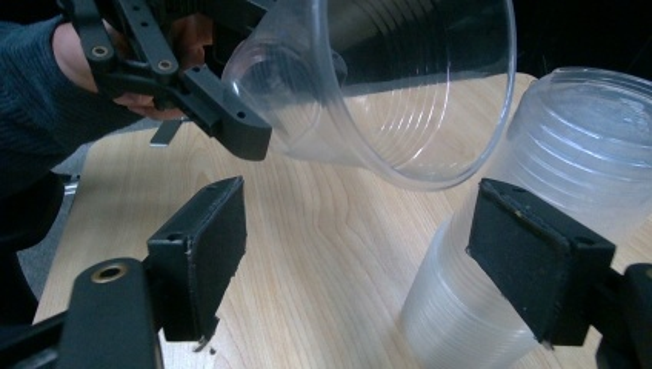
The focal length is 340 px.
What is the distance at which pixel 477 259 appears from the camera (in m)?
0.096

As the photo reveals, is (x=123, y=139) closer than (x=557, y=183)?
No

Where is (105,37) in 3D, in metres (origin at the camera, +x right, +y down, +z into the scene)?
(-0.081, -0.054, 0.123)

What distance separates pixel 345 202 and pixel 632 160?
23.7 centimetres

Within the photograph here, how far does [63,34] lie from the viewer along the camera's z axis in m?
0.166

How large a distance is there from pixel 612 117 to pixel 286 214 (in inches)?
9.65

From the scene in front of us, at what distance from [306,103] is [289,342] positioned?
189 mm

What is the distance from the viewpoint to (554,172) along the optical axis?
0.103m

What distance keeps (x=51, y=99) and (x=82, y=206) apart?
0.163 meters

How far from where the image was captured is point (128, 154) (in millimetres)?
362

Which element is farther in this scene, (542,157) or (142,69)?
(142,69)

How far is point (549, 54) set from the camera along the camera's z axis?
119.7 cm

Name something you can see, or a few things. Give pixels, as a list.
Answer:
- tilted cup [400,85]

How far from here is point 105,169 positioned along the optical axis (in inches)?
13.61

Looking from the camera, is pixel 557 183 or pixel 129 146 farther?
pixel 129 146

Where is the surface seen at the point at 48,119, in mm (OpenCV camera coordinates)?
(-161, -38, 192)

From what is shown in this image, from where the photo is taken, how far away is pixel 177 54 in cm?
18.4

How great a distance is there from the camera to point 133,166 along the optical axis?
348 millimetres
